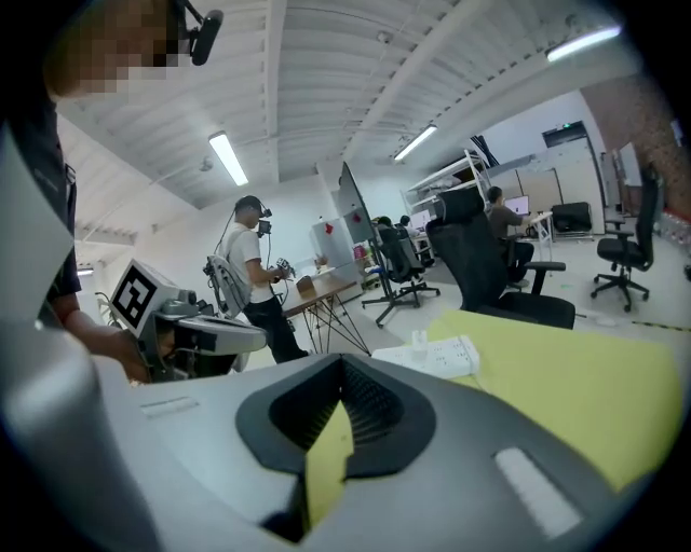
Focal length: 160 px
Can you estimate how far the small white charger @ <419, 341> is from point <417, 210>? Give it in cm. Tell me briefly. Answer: Just about 434 cm.
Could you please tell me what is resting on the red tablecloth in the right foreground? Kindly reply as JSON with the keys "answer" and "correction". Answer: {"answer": "A white power strip is at the edge of the surface.", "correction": "The surface is yellow-green, not red."}
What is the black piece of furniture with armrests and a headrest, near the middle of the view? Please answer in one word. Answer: Chair
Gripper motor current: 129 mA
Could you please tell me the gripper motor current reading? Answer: It is 129 mA.
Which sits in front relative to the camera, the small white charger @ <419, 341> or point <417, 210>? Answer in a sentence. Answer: It's the small white charger @ <419, 341>.
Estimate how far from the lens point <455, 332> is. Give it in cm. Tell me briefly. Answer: Approximately 36 cm.
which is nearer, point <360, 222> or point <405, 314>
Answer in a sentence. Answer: Point <360, 222> is nearer.
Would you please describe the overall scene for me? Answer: This is a bright indoor workspace with a white ceiling, long ceiling lights and several people. One person stands at a wooden table wearing a backpack and head-mounted gear, while others sit towards the back near computer screens. Part of a grey gripper device fills the foreground.
